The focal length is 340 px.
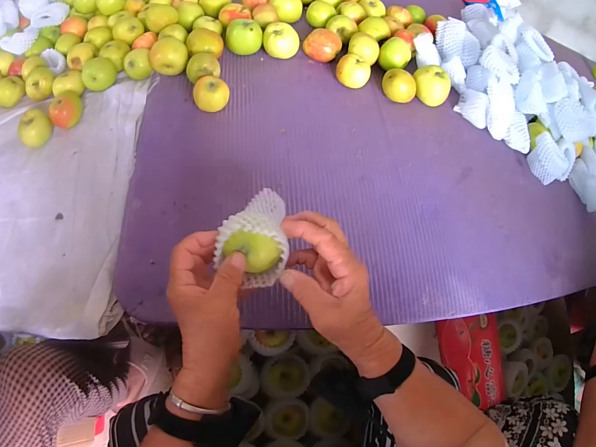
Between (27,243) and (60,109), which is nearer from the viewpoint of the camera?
(27,243)

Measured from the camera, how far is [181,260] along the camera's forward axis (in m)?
0.292

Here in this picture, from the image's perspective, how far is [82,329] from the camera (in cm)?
31.5

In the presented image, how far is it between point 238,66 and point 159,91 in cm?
14.1

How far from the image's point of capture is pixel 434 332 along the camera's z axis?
0.868 meters

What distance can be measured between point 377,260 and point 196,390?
275 millimetres

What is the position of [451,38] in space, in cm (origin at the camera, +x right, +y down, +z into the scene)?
(33.9, -37.1, 58.5)

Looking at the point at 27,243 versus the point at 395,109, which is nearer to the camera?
the point at 27,243

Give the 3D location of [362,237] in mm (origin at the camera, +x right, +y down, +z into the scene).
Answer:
(86, 18, 449)

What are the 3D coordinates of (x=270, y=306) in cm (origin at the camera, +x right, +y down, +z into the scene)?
(-3.1, 9.8, 39.9)

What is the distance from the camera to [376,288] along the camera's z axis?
0.423 meters

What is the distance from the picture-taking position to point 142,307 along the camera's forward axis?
35.7 cm

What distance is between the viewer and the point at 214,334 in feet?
0.878

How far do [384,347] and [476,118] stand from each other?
1.491 feet

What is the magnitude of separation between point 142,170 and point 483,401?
81.6cm

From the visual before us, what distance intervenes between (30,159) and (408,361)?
611mm

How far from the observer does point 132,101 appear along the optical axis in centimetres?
48.7

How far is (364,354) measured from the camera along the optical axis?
0.986 feet

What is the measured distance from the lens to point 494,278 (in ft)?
1.481

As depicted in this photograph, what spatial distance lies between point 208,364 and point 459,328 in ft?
2.270
